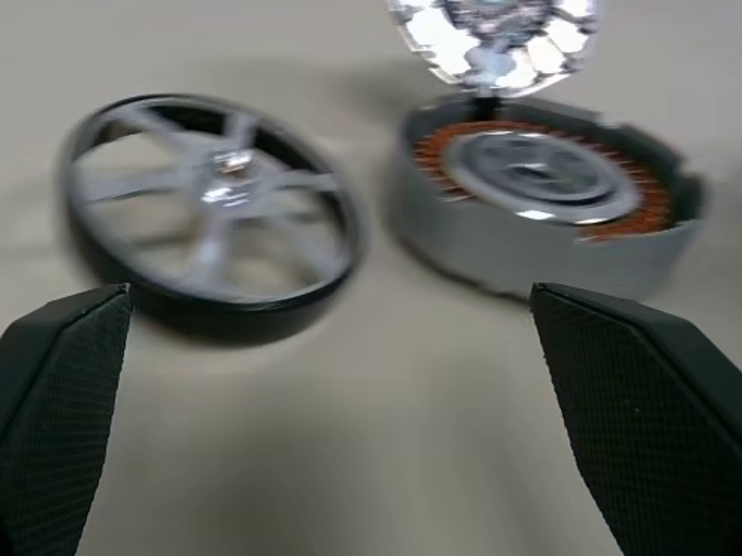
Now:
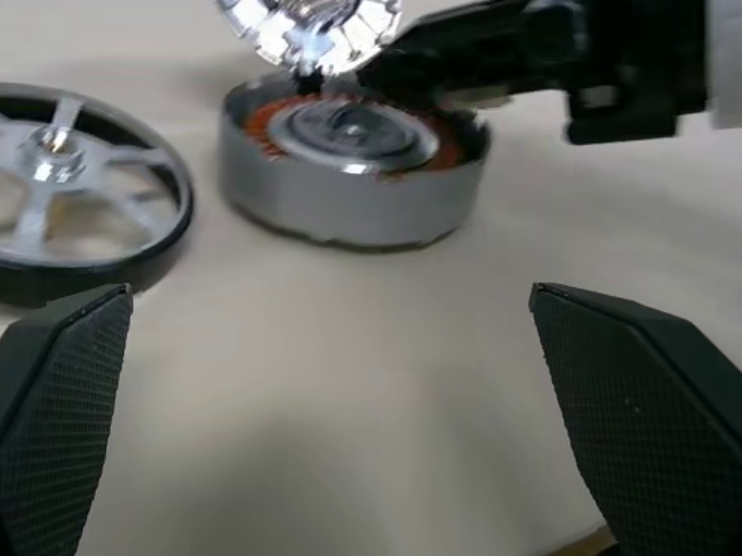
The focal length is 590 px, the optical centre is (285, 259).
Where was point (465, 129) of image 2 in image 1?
[671, 175]
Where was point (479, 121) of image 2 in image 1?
[688, 171]
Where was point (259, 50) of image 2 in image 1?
[436, 69]
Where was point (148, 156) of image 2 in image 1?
[320, 181]
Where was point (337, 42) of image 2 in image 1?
[520, 63]
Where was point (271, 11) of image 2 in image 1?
[454, 27]
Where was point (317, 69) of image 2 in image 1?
[498, 92]
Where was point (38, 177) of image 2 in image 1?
[211, 200]
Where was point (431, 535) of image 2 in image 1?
out of view
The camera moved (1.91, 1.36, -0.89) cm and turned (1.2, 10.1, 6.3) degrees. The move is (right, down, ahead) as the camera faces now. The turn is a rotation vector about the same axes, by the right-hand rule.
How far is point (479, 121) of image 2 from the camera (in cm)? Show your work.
Same point in image 1: (688, 171)
Lens distortion: too large to triangulate
Depth by eye ≈ 20.7 cm
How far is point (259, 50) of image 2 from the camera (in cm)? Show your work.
Same point in image 1: (436, 69)
Lens distortion: small
Corrected for the turn = (436, 69) rotated by (-1.2, -10.1, -6.3) degrees = (308, 78)
Shift in x = 308 - 259 = 49 px
Pixels from centre = 308 - 285 = 23 px
Depth = (focal length · move right - pixels from centre · move ahead) / shift = (590 · 1.91 - 23 · (-0.89)) / 49 = (1126.9 - (-20.47)) / 49 = 1147.37 / 49 = 23.4 cm
